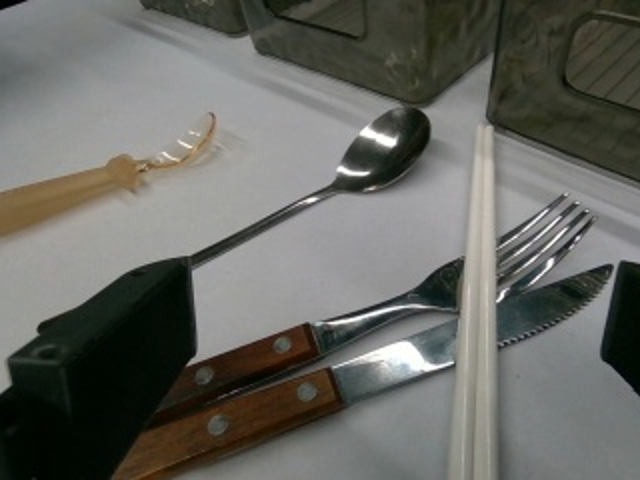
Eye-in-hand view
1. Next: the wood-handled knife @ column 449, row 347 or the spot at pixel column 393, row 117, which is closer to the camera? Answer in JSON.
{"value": "wood-handled knife @ column 449, row 347"}
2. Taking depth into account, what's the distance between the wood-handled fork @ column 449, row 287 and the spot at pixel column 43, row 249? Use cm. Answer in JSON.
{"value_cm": 18.8}
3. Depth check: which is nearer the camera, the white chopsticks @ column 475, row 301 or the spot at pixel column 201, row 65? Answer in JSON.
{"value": "white chopsticks @ column 475, row 301"}
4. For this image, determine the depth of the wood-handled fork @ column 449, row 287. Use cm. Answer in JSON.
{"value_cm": 15.4}
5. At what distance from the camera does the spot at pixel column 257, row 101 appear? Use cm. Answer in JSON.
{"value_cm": 26.7}
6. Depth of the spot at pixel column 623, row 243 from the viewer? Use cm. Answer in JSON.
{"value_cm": 15.3}
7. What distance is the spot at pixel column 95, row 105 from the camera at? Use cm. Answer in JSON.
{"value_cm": 30.5}
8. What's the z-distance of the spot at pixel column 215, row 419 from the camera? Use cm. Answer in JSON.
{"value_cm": 13.2}
